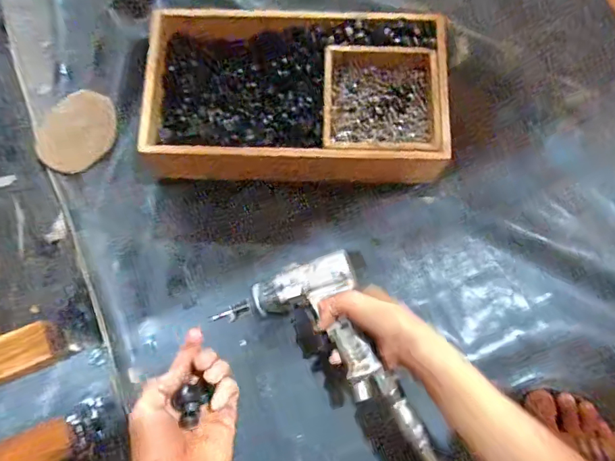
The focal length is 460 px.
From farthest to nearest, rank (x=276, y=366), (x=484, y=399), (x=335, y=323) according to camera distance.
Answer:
(x=276, y=366) > (x=335, y=323) > (x=484, y=399)

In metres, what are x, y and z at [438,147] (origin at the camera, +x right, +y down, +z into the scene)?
(0.154, -0.098, 0.543)

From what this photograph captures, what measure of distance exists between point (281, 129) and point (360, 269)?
20.7 cm

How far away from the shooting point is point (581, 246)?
583 mm

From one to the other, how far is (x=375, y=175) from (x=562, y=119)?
10.28 inches

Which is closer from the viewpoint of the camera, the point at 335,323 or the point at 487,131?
the point at 335,323

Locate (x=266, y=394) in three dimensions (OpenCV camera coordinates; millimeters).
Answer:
(-49, 200, 551)

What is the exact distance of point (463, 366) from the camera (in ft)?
1.355

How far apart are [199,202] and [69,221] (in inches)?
6.44

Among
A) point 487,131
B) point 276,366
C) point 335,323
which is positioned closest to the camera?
point 335,323

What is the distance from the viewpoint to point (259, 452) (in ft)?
1.746

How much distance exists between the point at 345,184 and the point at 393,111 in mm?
110

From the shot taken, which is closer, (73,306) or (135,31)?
(73,306)

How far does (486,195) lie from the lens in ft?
1.978

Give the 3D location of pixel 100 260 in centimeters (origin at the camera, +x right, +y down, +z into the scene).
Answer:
(-25.8, 3.8, 57.2)

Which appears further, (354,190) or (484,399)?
(354,190)

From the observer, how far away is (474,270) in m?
0.591

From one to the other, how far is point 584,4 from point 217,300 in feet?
2.176

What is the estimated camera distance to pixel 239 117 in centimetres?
59.7

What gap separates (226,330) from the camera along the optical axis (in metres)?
0.561

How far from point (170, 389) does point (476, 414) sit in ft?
0.864

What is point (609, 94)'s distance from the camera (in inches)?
24.73

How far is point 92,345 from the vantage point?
1.817 ft
